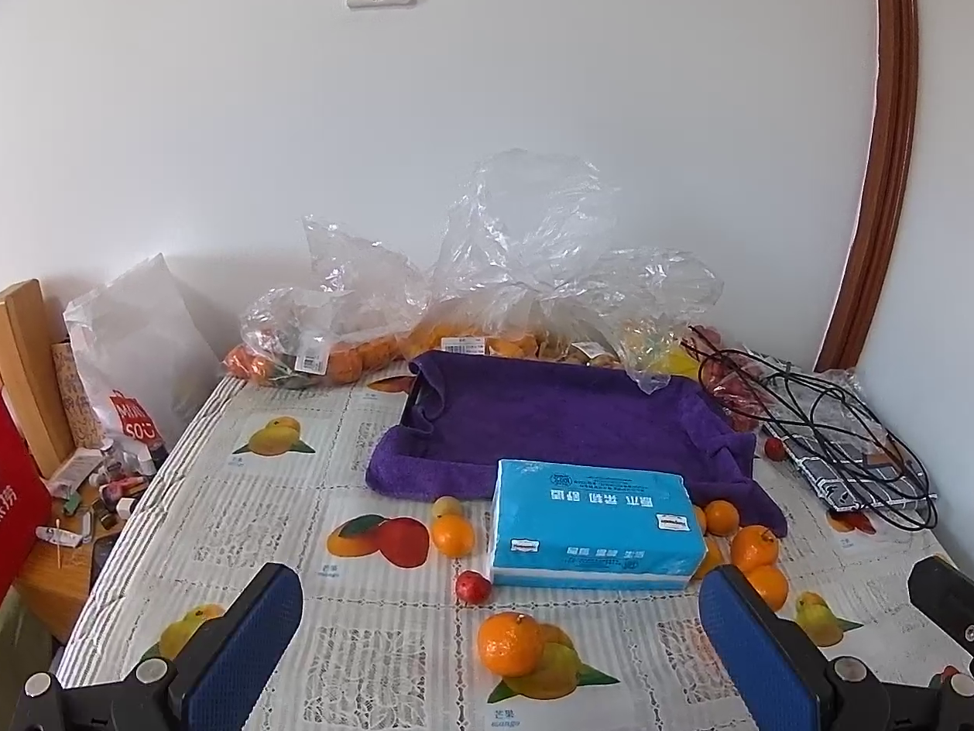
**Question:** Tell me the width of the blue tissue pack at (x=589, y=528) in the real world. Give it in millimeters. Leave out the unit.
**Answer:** 93

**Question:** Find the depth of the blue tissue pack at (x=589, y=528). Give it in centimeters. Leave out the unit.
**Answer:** 32.0

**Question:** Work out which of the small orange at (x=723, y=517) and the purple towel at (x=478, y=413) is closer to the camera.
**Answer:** small orange

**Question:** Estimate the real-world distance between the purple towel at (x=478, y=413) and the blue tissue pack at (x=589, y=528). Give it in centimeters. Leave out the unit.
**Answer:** 23.5

